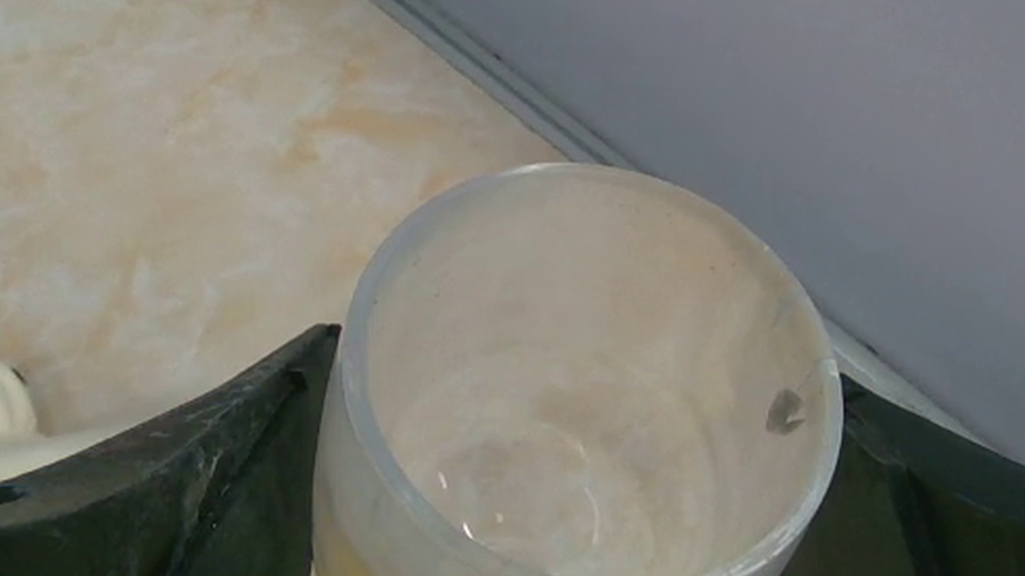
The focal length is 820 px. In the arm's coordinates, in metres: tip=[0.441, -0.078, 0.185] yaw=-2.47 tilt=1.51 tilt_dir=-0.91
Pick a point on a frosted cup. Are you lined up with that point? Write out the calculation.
Frosted cup: pixel (583, 420)
Spot straight below the gripper: (551, 355)
Gap right in the picture ~ 0.008 m
Gap up in the picture ~ -0.008 m
Picture right, in the arm's axes = (cos(yaw), sin(yaw)) = (cos(-2.47), sin(-2.47)) = (-0.783, -0.622)
Picture up, in the arm's axes = (-sin(yaw), cos(yaw)) = (0.622, -0.783)
Move = gap right * picture right + gap up * picture up = 0.008 * (-0.783, -0.622) + (-0.008) * (0.622, -0.783) = (-0.011, 0.001) m
Goal = tip + move = (0.441, -0.078) + (-0.011, 0.001) = (0.430, -0.077) m
Length of the move = sqrt((-0.011)**2 + 0.001**2) = 0.011 m
Lined up (within 0.02 m)? 0.011 < 0.02, so yes
